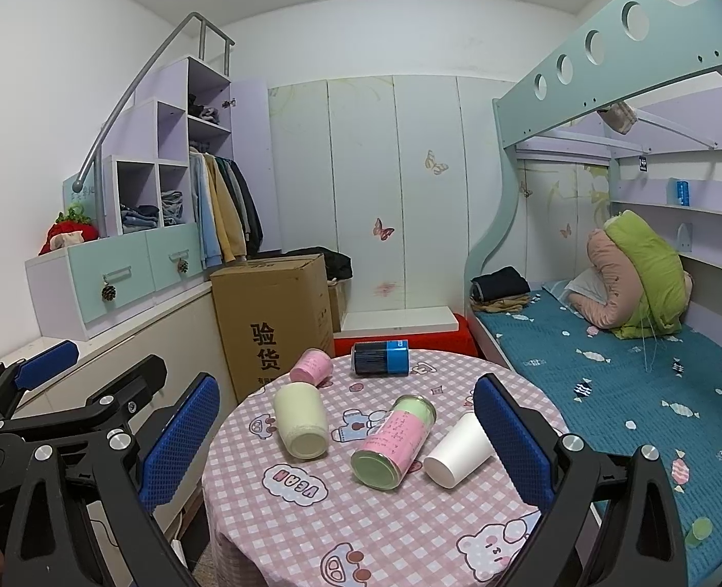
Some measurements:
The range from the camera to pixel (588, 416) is 0.718 meters.
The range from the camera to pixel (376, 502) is 0.318 meters.
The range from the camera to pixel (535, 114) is 1.127 meters.
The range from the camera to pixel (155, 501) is 0.058 meters.
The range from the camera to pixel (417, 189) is 1.761 meters.
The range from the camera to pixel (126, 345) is 0.750 meters.
